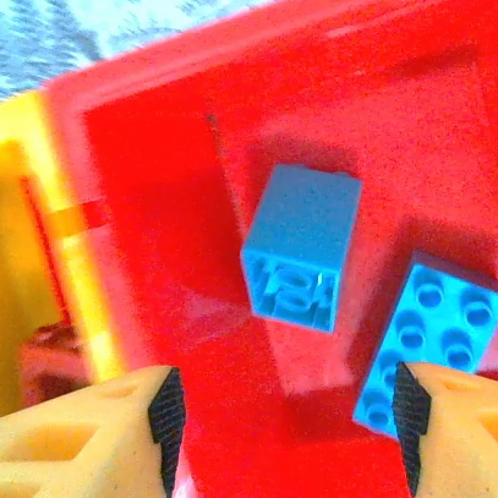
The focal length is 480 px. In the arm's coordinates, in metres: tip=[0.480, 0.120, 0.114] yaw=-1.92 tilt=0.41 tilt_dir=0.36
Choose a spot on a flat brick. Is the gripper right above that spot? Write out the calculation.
Flat brick: at (433, 333)
Spot straight below the gripper: (339, 290)
Offset right in the picture ≈ 0.030 m
Offset up in the picture ≈ -0.018 m
Picture right, in the arm's axes = (cos(yaw), sin(yaw)) = (cos(-1.92), sin(-1.92)) = (-0.342, -0.940)
Picture up, in the arm's axes = (-sin(yaw), cos(yaw)) = (0.940, -0.342)
Move = offset right × picture right + offset up × picture up = 0.030 × (-0.342, -0.940) + (-0.018) × (0.940, -0.342) = (-0.027, -0.022) m
Target = tip + move = (0.480, 0.120) + (-0.027, -0.022) = (0.453, 0.098) m
Distance to move = √((-0.027)² + (-0.022)²) = 0.035 m
Lined up (within 0.02 m)? 0.035 ≥ 0.02, so no
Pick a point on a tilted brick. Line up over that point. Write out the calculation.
Tilted brick: at (305, 247)
Spot straight below the gripper: (339, 290)
Offset right in the picture ≈ -0.010 m
Offset up in the picture ≈ 0.015 m
Picture right, in the arm's axes = (cos(yaw), sin(yaw)) = (cos(-1.92), sin(-1.92)) = (-0.342, -0.940)
Picture up, in the arm's axes = (-sin(yaw), cos(yaw)) = (0.940, -0.342)
Move = offset right × picture right + offset up × picture up = -0.010 × (-0.342, -0.940) + 0.015 × (0.940, -0.342) = (0.018, 0.004) m
Target = tip + move = (0.480, 0.120) + (0.018, 0.004) = (0.498, 0.124) m
Distance to move = √(0.018² + 0.004²) = 0.018 m
Already lined up (within 0.02 m)? 0.018 < 0.02, so yes
